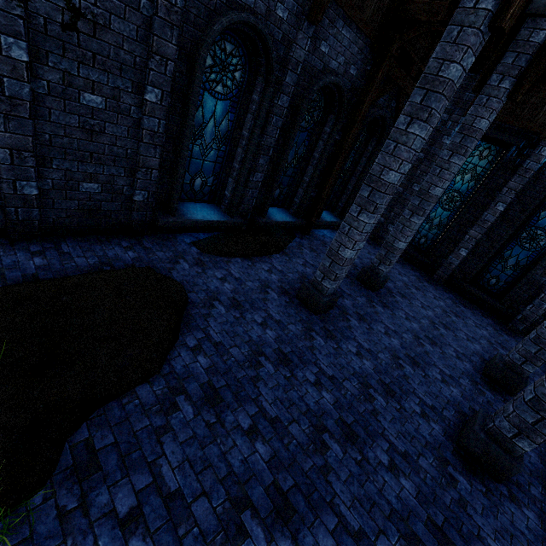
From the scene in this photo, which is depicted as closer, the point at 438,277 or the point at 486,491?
the point at 486,491

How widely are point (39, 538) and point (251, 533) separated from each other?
1.83 metres

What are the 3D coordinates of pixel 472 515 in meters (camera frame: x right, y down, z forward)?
(2.73, 3.32, 3.74)

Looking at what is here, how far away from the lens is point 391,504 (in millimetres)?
3473

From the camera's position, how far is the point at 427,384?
5.74 m

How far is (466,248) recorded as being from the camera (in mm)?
10688

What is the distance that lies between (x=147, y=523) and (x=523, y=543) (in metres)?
4.86

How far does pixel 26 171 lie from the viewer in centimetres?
444

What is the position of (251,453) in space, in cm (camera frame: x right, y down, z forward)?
(-27, 223, 337)

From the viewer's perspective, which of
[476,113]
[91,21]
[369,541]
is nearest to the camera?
[369,541]

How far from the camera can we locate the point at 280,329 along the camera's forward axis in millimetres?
5473

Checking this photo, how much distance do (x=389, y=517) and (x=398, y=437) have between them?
4.06ft

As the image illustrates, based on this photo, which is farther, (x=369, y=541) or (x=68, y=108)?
(x=68, y=108)

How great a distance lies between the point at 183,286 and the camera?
18.1 ft

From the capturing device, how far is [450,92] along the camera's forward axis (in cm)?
431

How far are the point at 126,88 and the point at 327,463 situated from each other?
6623mm

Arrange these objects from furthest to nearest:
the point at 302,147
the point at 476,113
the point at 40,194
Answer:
the point at 302,147 > the point at 476,113 > the point at 40,194

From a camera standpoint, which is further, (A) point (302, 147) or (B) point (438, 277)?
(B) point (438, 277)

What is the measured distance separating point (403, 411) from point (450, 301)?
23.3 feet

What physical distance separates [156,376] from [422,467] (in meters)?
4.12

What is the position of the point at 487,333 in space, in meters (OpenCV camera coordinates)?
(7.15, 2.01, 9.10)

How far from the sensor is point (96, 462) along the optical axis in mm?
2771

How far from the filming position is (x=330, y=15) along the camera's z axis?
628 centimetres
